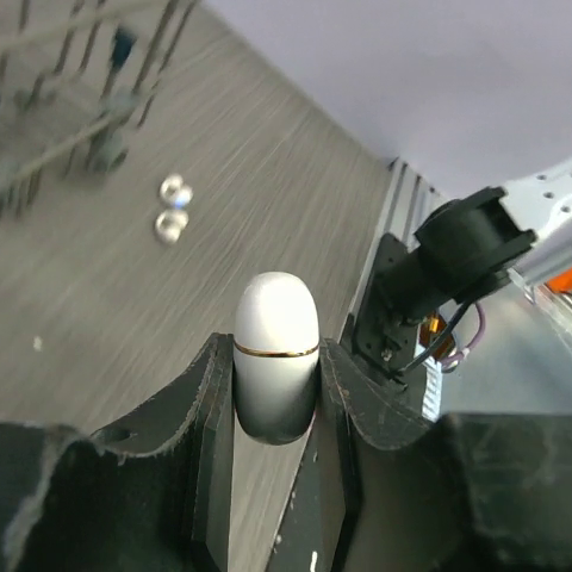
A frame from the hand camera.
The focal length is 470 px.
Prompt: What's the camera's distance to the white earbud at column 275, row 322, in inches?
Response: 4.5 inches.

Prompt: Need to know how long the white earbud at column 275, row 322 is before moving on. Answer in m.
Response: 0.045 meters.

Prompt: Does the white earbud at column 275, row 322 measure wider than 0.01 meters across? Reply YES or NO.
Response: YES.

